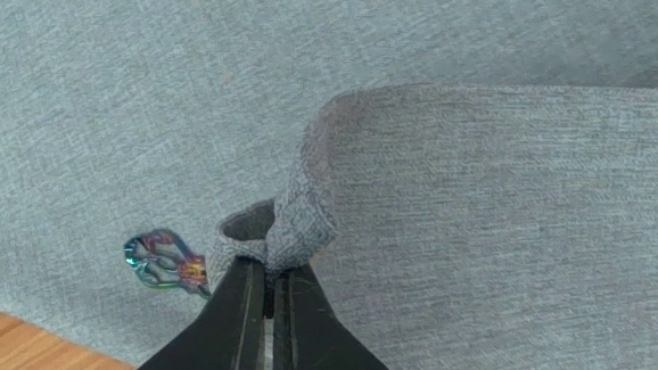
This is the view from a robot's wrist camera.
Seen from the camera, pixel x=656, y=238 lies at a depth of 26 centimetres.
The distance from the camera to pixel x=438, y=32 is 30 centimetres.
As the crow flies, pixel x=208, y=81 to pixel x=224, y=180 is 4 centimetres.
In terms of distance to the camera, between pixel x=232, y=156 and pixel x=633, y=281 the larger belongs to pixel x=232, y=156.
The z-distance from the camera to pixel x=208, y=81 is 32 centimetres.
